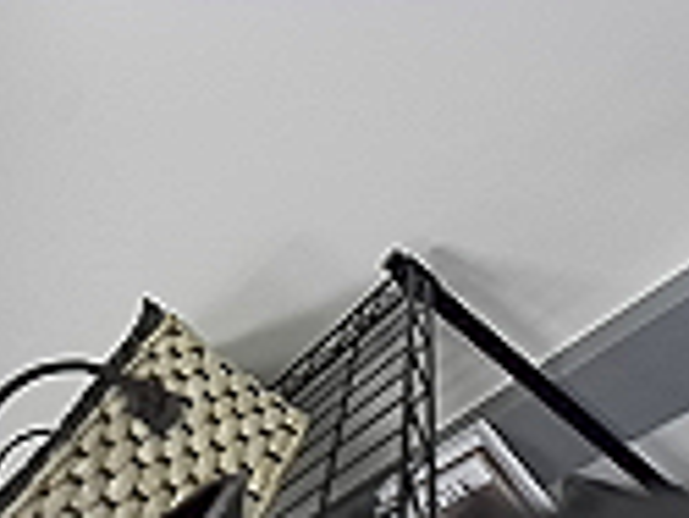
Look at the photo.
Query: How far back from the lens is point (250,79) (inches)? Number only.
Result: 18
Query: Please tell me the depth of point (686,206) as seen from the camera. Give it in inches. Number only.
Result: 20
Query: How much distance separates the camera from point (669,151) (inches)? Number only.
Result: 19
